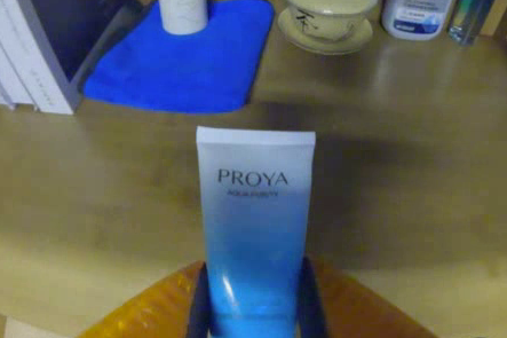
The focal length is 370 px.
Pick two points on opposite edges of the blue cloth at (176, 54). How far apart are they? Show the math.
Actual span ≈ 13.2 cm
Opposite edges: (105, 54), (260, 54)
Span in the image = 260 - 105 = 155 px
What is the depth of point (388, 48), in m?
0.340
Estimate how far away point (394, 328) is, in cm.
8.3
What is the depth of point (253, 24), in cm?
33.9
